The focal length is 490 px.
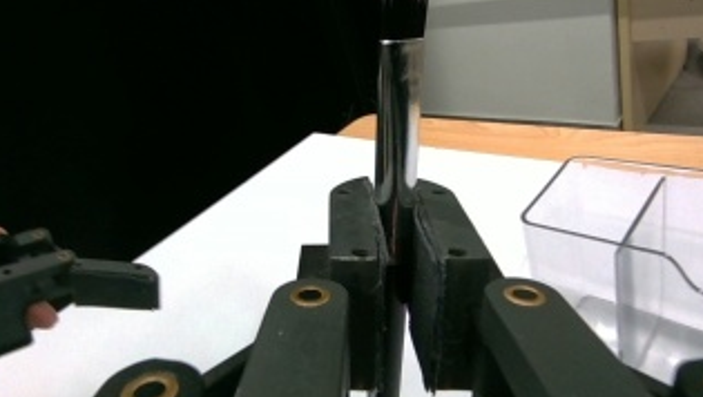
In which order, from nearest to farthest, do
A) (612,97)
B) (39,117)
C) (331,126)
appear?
(39,117) < (612,97) < (331,126)

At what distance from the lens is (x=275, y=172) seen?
1.959 feet

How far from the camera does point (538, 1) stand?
4.486 ft

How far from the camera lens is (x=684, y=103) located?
1.534 metres

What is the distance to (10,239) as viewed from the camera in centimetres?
22.7

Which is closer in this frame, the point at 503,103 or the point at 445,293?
the point at 445,293

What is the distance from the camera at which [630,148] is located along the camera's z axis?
1.465 ft

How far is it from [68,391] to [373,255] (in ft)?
1.299

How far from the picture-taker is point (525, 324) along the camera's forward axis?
64 millimetres

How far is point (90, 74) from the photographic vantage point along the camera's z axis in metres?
1.184

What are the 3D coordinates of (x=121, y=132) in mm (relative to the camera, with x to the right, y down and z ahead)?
(-602, -173, 1256)

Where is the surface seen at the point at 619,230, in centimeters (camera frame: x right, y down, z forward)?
(13.8, 1.7, 25.2)

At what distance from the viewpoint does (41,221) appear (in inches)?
45.76

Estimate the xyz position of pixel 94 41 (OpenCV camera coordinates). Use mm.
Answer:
(-635, -390, 1179)

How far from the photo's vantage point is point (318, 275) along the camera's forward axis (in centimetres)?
8.4

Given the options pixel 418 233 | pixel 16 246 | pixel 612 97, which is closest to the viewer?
pixel 418 233

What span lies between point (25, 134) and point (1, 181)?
0.393 feet

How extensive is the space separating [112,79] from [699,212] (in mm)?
1297

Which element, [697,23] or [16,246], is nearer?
[16,246]

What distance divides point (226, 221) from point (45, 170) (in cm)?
86.7

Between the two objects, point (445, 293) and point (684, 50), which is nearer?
point (445, 293)

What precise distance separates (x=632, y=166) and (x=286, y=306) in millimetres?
220

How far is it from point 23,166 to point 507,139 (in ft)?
3.630
